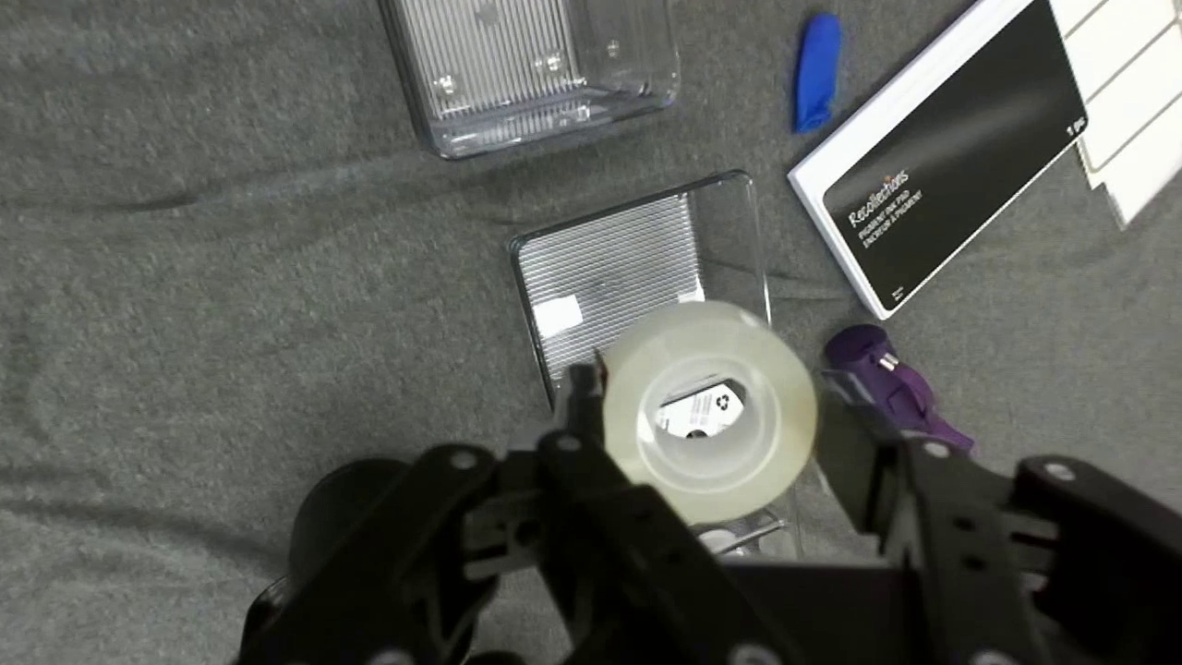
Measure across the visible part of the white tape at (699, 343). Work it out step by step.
Physical size ≈ 5.6 cm
Edge pixels: (627, 331), (785, 489)
Size in pixels = √((785 - 627)² + (489 - 331)²) = 223 px
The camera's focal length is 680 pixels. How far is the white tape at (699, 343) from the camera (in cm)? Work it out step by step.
Distance from the camera = focal length · physical size / size in pixels = 680 · 5.6 / 223 = 17.1 cm
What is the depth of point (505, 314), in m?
0.376
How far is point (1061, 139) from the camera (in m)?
0.461
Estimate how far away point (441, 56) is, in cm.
30.6
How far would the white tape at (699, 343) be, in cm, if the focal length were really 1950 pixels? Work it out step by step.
Distance from the camera = focal length · physical size / size in pixels = 1950 · 5.6 / 223 = 49.0 cm
